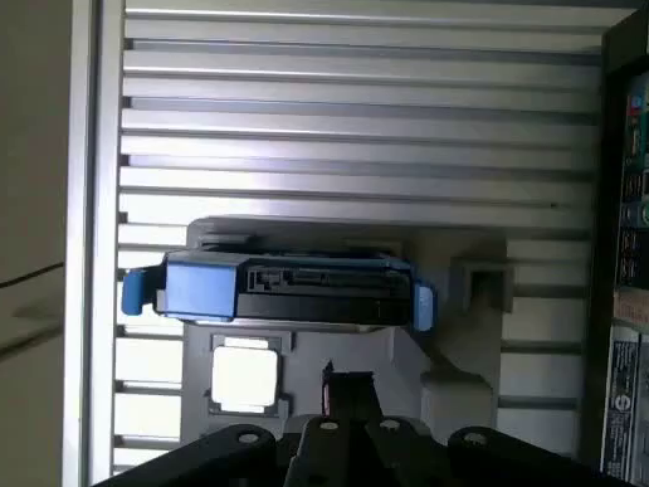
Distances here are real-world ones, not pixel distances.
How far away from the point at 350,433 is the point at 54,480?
1362mm

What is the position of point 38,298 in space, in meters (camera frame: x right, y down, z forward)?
(-0.667, 0.129, 1.133)

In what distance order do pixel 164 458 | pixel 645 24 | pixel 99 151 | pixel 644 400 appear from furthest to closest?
1. pixel 99 151
2. pixel 644 400
3. pixel 645 24
4. pixel 164 458

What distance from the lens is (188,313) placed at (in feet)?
0.607

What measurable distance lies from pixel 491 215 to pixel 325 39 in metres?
0.164

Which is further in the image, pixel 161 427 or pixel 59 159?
pixel 59 159

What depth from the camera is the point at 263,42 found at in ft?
1.105

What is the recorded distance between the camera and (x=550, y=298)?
13.48 inches

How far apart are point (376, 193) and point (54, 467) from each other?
1.225 m

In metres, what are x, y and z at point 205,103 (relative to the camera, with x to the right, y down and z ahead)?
(-0.081, -0.095, 0.338)

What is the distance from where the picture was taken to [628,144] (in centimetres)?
31.2

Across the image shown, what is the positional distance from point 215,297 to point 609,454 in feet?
0.944

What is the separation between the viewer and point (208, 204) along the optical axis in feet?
1.111

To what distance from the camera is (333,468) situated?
0.089 meters

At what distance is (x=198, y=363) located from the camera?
1.088 feet

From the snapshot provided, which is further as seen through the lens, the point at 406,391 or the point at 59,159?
the point at 59,159

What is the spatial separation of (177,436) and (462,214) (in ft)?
0.813

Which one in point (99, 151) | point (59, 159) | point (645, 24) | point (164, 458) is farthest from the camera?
point (59, 159)

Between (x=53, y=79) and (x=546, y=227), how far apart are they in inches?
45.85

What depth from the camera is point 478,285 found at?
32.4 cm

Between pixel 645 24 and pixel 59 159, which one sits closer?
pixel 645 24

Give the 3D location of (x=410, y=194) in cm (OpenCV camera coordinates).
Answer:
(5.8, -3.3, 33.9)

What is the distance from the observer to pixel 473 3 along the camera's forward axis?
33.5 cm
